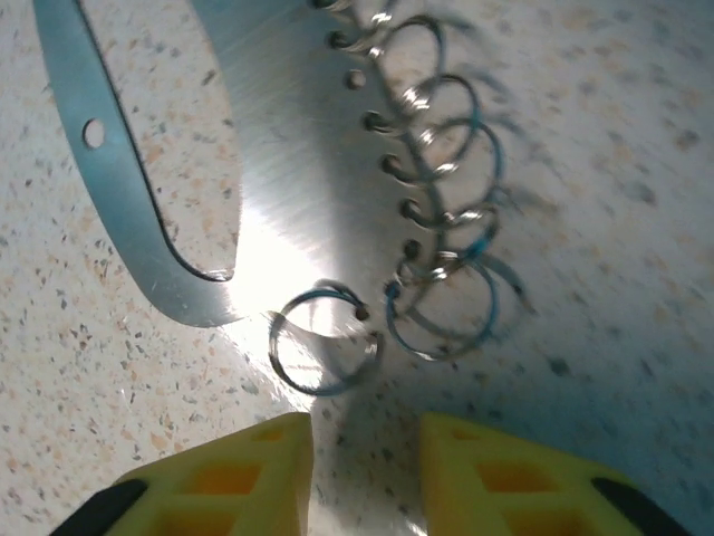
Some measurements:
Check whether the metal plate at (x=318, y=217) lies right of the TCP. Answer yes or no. No
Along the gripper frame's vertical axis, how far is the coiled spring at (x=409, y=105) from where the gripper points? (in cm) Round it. Up: 6 centimeters
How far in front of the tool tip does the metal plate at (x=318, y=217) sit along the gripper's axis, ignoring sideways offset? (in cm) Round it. 3 centimeters
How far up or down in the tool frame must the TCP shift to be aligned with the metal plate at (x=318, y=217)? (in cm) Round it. Up: 4 centimeters
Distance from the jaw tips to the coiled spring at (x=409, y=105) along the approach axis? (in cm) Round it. 3 centimeters
